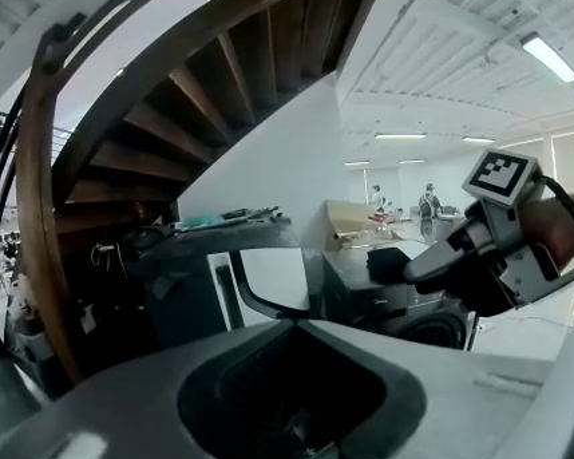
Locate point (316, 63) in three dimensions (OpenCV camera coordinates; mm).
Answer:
(257, -1493, 1476)

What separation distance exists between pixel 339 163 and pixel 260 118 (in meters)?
0.91

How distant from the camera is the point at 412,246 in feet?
3.26

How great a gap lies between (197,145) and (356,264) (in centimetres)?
147.1

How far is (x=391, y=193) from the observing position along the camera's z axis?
17.250 ft

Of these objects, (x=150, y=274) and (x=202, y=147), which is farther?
(x=202, y=147)

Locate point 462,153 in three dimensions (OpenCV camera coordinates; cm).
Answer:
(470.2, -201.4, 413.0)

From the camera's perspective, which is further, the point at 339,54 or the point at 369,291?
the point at 339,54

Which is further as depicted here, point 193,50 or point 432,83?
point 432,83

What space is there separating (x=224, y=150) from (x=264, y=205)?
66.1cm

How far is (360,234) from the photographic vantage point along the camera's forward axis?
144.6 cm

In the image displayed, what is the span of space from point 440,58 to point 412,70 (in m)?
0.37

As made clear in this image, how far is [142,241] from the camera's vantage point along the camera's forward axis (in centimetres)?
117.3

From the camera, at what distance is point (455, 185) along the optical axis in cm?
437.4

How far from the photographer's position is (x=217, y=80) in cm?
98.0

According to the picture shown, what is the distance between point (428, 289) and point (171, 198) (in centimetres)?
213.1

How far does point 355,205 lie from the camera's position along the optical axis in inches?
77.78

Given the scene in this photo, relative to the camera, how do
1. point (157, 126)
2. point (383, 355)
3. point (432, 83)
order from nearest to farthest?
point (383, 355), point (157, 126), point (432, 83)

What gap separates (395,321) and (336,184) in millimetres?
1584

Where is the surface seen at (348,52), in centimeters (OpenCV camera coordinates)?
(51.8, -150.6, 132.4)

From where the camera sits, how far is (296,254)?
0.80 m

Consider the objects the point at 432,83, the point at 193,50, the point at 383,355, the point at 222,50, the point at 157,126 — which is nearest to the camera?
the point at 383,355

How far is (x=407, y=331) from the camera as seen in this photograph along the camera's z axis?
0.63 m
